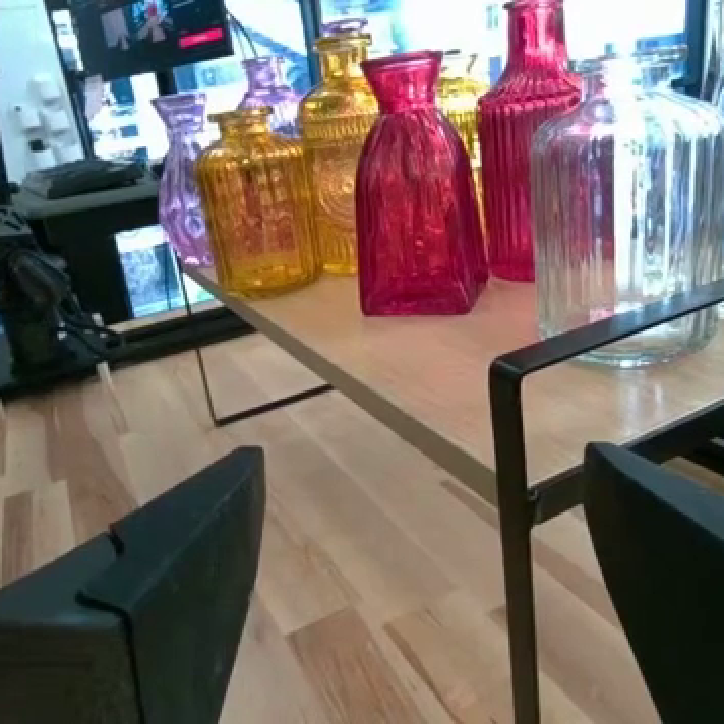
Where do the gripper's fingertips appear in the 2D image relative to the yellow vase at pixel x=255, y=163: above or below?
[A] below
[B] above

A

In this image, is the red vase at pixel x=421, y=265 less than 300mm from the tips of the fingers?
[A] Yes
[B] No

A

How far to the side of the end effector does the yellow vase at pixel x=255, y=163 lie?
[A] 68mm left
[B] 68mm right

A

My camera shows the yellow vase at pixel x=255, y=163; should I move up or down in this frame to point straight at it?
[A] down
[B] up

B

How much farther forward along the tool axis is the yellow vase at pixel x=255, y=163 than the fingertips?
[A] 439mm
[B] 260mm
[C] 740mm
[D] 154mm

B

